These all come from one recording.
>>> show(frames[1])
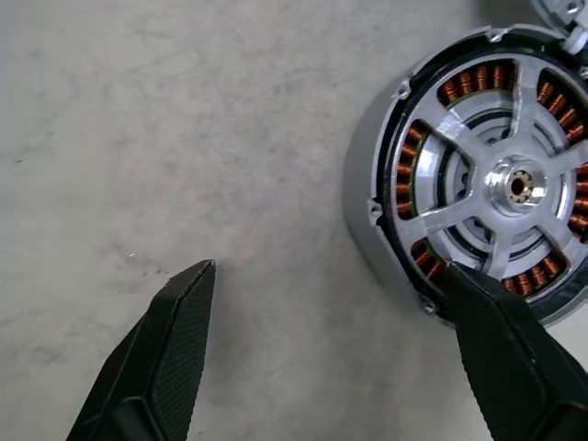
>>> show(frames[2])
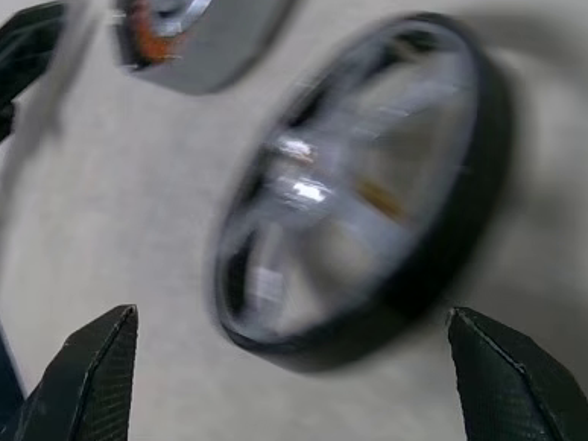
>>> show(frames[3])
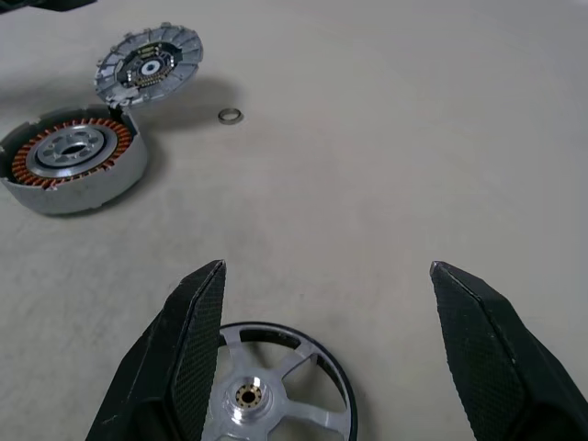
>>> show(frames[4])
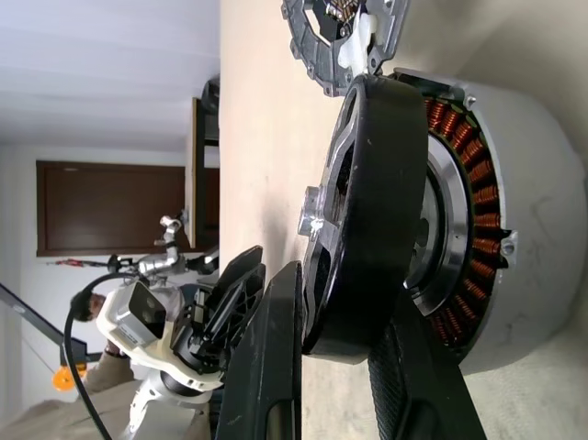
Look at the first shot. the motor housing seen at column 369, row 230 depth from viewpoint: 10.4 centimeters
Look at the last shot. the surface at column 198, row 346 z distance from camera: 26.5 centimeters
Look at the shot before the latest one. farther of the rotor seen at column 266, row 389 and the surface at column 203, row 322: the rotor seen at column 266, row 389
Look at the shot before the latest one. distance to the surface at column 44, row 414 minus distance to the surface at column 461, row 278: 5.8 centimeters
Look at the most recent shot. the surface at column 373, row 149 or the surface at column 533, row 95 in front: the surface at column 373, row 149
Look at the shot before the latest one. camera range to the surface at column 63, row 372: 15.9 centimeters
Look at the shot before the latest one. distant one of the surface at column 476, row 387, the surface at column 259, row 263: the surface at column 259, row 263
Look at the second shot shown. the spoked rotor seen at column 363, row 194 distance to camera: 12.6 centimeters
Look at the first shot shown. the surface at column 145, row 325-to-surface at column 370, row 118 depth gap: 3.9 centimeters
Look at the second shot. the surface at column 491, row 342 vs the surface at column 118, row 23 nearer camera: the surface at column 491, row 342
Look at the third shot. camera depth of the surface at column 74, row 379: 15.8 centimeters
